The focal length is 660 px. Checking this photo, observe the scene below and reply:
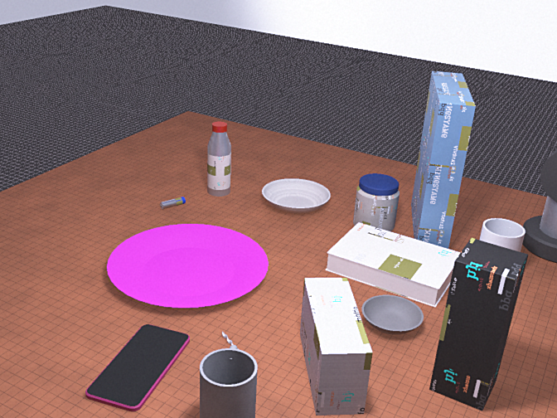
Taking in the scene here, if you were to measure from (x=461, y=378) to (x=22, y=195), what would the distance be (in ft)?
3.017

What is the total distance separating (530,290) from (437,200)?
21.4 cm

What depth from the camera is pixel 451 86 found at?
1.161m

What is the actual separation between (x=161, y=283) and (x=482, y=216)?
67.3 centimetres

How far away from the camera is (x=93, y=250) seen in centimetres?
114.9

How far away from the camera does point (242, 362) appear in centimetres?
79.7

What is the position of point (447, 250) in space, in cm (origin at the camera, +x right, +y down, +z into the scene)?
(29.1, 7.1, 114.4)

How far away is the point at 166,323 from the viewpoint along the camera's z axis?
0.975 meters

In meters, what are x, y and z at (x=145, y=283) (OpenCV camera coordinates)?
(-0.212, 0.118, 1.059)

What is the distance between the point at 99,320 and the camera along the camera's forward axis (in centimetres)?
97.4

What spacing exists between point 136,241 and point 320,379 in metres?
0.484

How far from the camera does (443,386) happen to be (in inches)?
33.92

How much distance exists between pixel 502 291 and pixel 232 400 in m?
0.335

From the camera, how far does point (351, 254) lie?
43.89 inches

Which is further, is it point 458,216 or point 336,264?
point 458,216

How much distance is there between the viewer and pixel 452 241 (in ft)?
4.081

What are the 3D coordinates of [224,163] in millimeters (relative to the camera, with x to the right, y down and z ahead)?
(-110, -91, 1337)

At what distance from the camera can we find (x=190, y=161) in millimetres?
1525

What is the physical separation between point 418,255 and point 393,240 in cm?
6.0
